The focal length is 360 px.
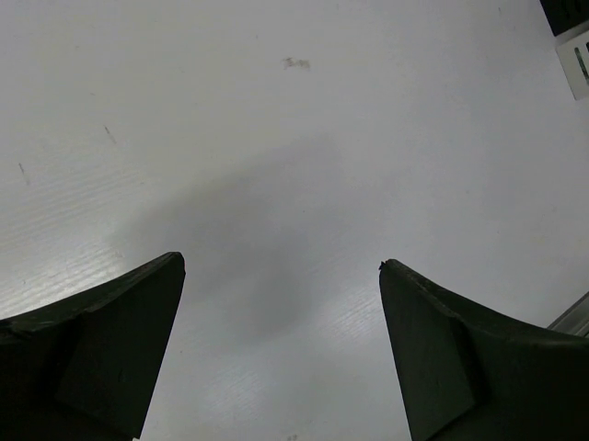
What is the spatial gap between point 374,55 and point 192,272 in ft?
0.90

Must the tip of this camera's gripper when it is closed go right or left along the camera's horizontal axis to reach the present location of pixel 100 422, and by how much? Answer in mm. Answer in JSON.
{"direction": "left", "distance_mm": 42}

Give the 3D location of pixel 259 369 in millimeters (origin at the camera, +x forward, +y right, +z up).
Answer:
(306, -29, -124)

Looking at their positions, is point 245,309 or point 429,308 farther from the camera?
point 245,309

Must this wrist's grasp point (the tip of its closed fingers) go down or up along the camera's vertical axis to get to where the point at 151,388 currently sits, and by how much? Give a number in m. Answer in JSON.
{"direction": "down", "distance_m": 0.039}

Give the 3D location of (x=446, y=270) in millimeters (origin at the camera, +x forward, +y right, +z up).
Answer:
(380, 161, -49)

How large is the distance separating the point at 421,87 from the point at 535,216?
0.698ft

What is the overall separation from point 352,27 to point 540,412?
1.229 feet

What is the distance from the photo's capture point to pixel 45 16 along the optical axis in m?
0.26

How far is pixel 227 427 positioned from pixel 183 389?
1.98 inches

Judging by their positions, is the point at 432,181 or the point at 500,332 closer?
the point at 500,332

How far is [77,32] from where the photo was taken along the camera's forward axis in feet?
0.89

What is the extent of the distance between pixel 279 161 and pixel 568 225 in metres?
0.39

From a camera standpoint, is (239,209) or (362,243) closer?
(239,209)

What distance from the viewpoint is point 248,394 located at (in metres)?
0.30

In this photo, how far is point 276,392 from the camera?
1.018ft

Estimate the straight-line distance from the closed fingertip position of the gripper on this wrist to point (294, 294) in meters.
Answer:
0.18

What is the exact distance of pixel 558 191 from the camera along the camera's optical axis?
44.8 centimetres

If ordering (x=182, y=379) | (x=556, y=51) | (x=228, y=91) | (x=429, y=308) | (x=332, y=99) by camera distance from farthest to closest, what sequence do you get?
(x=556, y=51)
(x=332, y=99)
(x=228, y=91)
(x=182, y=379)
(x=429, y=308)

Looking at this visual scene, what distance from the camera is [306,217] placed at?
32.8cm

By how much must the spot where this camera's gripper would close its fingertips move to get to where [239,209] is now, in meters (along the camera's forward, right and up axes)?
(0.158, -0.040, 0.028)

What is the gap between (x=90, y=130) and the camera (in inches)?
10.66

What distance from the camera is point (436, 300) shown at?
96 mm

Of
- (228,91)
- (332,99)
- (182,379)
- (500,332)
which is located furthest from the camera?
(332,99)

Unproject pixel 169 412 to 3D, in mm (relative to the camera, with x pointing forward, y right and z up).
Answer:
(280, -97, -148)

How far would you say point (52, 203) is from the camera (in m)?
0.26

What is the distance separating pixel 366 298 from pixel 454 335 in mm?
272
